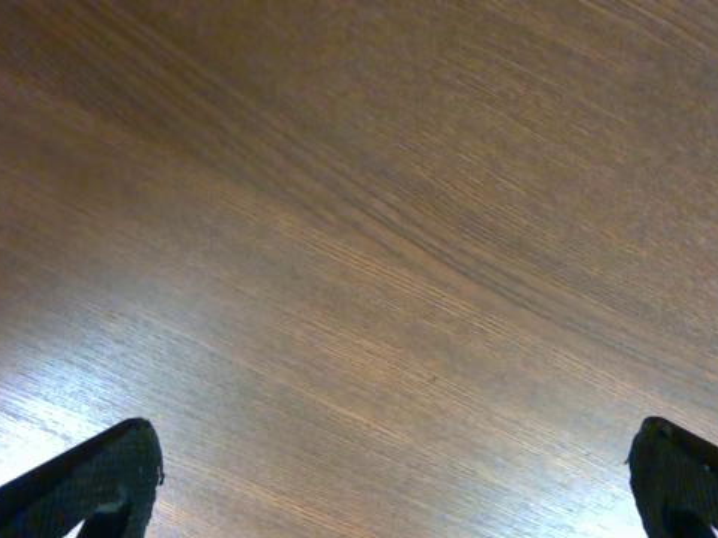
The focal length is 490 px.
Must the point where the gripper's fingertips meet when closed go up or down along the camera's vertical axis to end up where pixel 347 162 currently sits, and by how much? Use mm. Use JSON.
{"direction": "up", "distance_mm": 94}

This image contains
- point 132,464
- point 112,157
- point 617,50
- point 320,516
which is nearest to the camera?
point 132,464

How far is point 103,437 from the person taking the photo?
0.086 metres

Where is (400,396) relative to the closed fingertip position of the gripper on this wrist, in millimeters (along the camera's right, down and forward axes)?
(18, 44, 199)

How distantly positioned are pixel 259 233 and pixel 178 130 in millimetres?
73

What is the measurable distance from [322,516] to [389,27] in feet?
0.973

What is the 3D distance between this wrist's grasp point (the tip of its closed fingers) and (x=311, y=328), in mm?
202

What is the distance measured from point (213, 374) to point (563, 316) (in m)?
0.213

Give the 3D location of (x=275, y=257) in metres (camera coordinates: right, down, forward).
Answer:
(-0.048, -0.006, 0.289)

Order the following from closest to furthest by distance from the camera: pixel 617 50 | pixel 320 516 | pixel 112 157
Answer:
pixel 617 50, pixel 112 157, pixel 320 516

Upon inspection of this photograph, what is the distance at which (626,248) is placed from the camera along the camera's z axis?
0.872 ft

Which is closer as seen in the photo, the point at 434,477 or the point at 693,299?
the point at 693,299

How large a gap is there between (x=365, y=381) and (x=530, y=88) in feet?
0.634

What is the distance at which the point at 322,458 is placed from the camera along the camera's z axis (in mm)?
306

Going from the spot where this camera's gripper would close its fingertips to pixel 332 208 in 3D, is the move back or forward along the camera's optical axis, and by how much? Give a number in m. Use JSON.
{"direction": "forward", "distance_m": 0.187}

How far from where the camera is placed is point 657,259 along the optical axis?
0.868 ft

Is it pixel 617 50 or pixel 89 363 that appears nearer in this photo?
pixel 617 50

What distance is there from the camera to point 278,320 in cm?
29.5

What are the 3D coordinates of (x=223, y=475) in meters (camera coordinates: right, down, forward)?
(-0.085, 0.131, 0.314)

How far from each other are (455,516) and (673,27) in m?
0.313

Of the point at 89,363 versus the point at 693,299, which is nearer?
the point at 693,299

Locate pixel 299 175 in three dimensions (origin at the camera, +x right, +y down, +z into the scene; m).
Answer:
(-0.033, -0.053, 0.281)

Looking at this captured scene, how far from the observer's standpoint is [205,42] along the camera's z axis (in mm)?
276

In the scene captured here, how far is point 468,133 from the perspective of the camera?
0.875 feet

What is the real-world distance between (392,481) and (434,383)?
0.231 ft

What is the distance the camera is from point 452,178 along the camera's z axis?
0.271 meters

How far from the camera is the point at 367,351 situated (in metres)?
0.292
